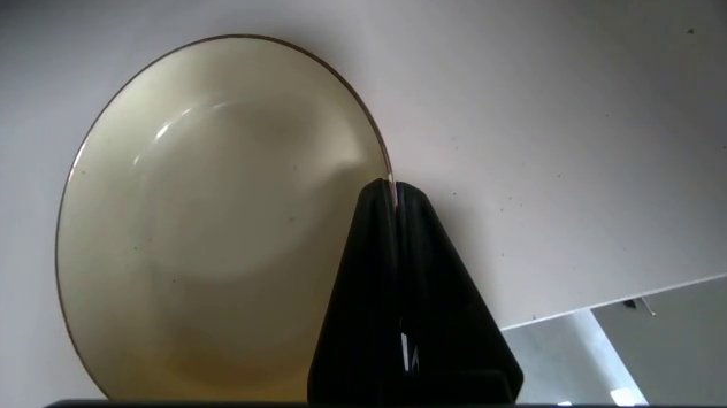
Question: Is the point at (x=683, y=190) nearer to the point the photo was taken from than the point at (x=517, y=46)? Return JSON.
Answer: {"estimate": true}

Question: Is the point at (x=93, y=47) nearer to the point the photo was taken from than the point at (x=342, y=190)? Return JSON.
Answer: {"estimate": false}

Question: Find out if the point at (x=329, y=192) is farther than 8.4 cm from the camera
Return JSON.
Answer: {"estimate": true}

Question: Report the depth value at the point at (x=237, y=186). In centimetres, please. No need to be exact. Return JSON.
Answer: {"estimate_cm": 18}

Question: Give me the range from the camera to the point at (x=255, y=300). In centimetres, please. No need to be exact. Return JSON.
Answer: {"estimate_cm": 17}

